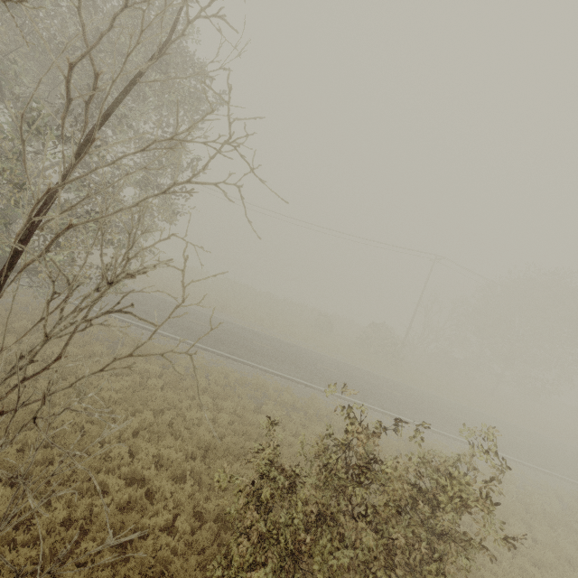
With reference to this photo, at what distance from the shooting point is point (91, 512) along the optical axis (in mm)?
6703

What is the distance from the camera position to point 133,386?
1138 centimetres

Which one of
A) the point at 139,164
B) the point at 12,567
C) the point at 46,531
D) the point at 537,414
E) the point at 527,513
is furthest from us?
the point at 537,414

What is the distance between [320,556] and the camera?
5.34 meters

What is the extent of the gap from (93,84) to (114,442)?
29.4 feet

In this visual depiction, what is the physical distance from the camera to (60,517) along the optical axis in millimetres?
5910

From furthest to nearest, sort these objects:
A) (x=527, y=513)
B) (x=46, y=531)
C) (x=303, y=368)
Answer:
(x=303, y=368), (x=527, y=513), (x=46, y=531)

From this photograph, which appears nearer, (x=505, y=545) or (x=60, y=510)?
(x=505, y=545)

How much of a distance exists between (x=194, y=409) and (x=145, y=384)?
2.50 meters

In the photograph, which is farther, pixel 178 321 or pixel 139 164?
pixel 178 321

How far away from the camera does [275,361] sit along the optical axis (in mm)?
18828

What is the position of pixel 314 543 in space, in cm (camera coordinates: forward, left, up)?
(540, -48, -475)

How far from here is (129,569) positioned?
5.63 meters

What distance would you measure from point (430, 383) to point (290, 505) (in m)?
24.5

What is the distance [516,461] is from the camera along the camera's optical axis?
17.1 meters

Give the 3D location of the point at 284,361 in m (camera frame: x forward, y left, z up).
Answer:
(19.28, 0.33, -4.85)

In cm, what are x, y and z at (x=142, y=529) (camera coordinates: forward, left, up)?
(664, 337, -553)

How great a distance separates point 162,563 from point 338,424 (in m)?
9.18

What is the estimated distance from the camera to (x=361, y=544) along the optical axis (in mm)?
5719

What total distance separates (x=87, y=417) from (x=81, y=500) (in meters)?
3.02

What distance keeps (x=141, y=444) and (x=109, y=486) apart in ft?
4.36

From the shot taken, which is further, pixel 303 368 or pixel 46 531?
pixel 303 368
